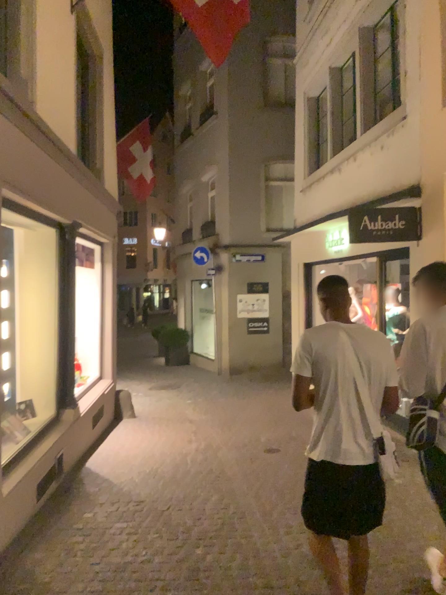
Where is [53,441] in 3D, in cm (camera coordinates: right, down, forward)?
(-156, 139, 461)

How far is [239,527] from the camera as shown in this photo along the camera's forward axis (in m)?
3.71

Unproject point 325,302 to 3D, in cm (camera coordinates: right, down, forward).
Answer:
(52, 6, 251)

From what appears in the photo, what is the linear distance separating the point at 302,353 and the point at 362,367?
283mm

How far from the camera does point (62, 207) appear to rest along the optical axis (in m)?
4.71

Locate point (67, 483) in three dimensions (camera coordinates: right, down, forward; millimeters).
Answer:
(-1397, 1737, 4496)

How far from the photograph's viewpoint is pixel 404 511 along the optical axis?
386 cm

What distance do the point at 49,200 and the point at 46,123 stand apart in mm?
693

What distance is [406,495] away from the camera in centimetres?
416

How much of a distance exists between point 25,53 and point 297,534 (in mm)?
4196

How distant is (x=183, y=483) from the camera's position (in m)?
4.61

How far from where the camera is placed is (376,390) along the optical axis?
2340mm

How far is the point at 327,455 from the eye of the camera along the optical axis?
2328 mm

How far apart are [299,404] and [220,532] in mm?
1809

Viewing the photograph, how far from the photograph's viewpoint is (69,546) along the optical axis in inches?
133

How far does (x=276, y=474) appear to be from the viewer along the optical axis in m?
4.90
